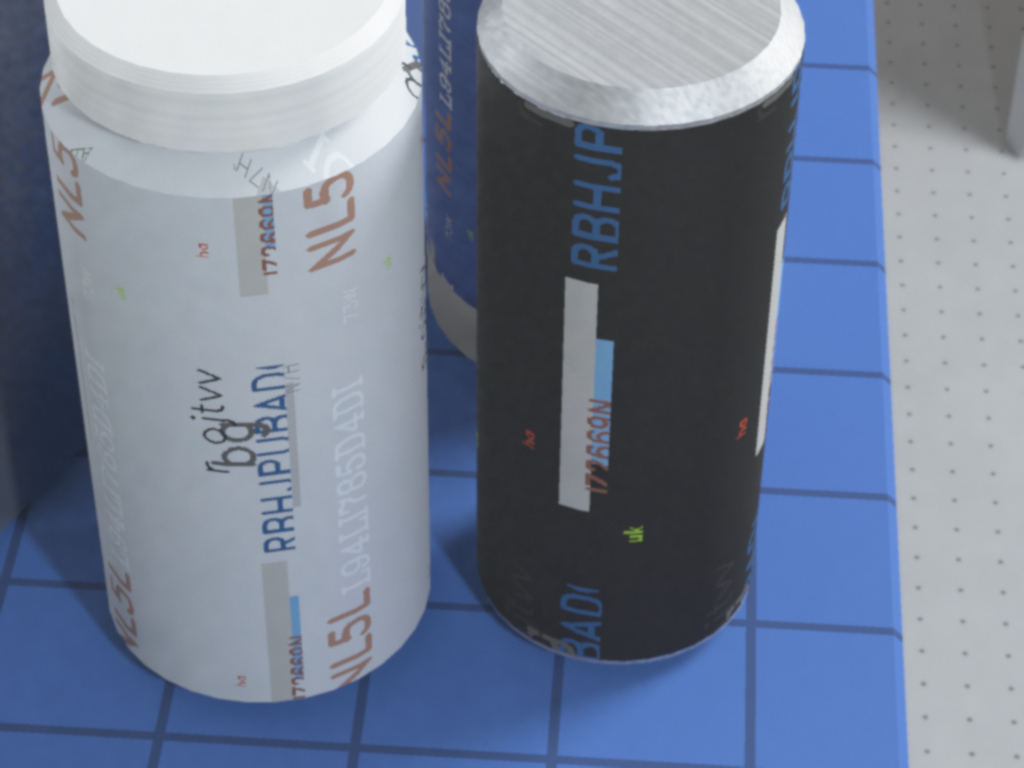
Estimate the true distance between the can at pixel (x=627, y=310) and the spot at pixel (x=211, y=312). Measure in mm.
68
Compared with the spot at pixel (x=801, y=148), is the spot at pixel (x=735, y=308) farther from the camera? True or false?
false
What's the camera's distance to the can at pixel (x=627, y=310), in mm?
452
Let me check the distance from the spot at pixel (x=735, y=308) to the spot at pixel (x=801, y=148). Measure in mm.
180
